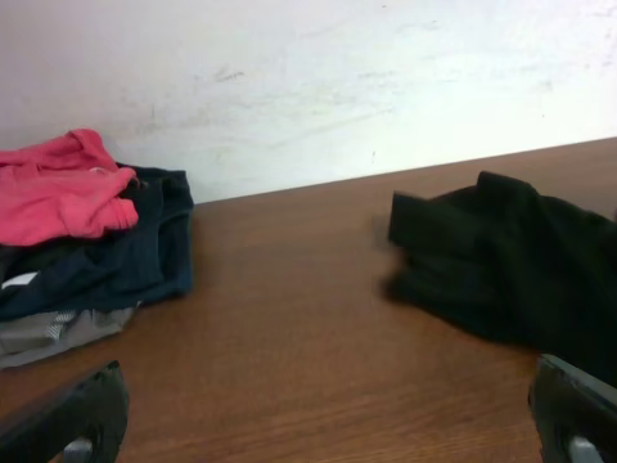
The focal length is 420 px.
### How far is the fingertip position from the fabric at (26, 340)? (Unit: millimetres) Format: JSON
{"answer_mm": 365}

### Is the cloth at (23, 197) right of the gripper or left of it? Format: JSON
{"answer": "left"}

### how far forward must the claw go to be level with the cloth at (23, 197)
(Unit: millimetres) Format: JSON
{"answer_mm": 285}

